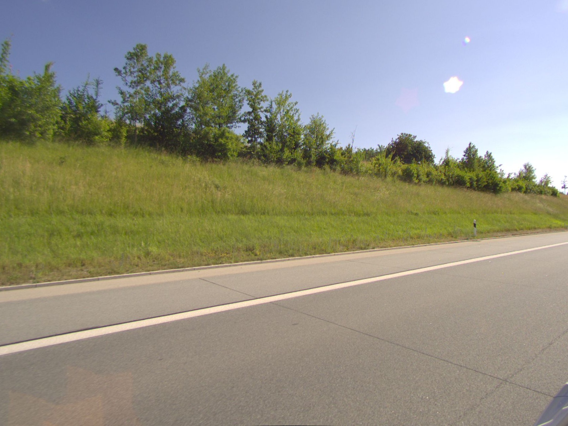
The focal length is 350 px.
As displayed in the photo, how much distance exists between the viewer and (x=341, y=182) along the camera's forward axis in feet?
80.5

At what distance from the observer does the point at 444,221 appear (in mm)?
23138

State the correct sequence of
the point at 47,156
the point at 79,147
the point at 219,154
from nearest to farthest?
the point at 47,156, the point at 79,147, the point at 219,154

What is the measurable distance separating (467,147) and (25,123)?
45555 mm

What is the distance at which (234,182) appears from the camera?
17425 millimetres

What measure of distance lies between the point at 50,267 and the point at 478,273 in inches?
408

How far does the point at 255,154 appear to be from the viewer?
2350 centimetres

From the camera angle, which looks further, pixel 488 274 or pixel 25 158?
pixel 25 158

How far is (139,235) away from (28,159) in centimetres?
651

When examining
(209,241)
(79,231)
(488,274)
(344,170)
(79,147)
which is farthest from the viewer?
(344,170)

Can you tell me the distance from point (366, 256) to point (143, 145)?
45.1 ft

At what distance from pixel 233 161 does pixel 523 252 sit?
1541cm

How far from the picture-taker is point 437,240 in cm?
1860

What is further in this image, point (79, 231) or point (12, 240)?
point (79, 231)

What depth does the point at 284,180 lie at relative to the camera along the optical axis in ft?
68.8

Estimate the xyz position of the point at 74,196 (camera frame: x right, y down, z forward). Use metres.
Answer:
(-6.86, -0.54, 11.77)

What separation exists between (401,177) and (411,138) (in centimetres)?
4286

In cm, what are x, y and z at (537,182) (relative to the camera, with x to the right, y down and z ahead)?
(4215, -492, 5728)

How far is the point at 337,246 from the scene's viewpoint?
45.8 ft

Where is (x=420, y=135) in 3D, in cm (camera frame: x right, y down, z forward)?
(2846, -1556, 7238)

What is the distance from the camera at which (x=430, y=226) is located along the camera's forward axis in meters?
21.3

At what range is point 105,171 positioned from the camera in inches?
568

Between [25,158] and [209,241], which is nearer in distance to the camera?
[209,241]
